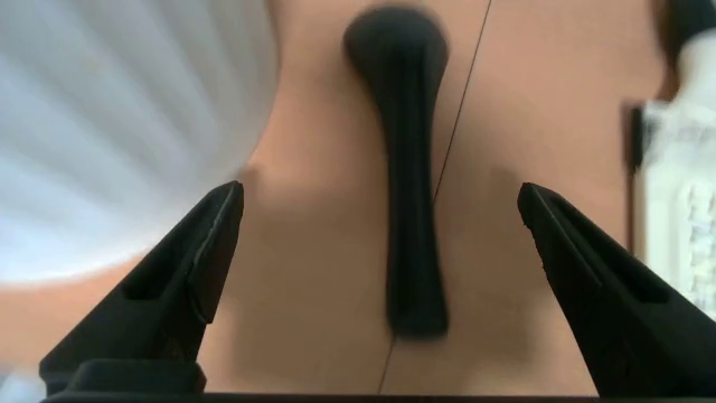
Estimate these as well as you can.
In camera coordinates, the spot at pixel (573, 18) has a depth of 18.4 cm.
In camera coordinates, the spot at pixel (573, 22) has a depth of 18.3 cm.
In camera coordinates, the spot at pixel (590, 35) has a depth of 18.1 cm.
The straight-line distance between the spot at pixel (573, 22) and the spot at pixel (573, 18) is 0.3 cm.
